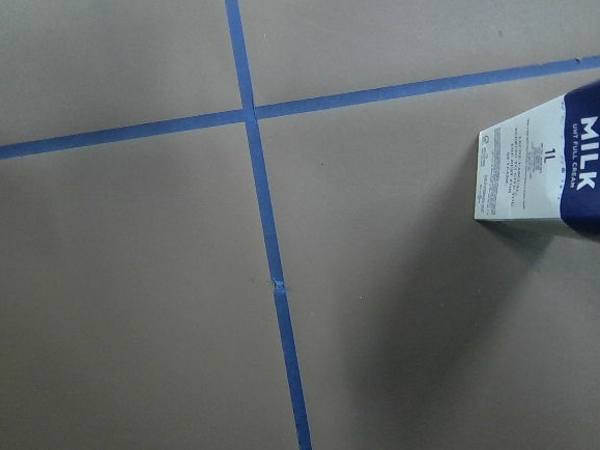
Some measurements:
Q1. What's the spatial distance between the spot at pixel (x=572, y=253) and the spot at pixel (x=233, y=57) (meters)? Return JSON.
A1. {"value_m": 0.308}

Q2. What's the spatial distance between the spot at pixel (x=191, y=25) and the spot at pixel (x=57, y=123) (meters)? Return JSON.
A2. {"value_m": 0.125}

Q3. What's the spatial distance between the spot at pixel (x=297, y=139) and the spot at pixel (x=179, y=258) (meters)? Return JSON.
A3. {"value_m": 0.129}

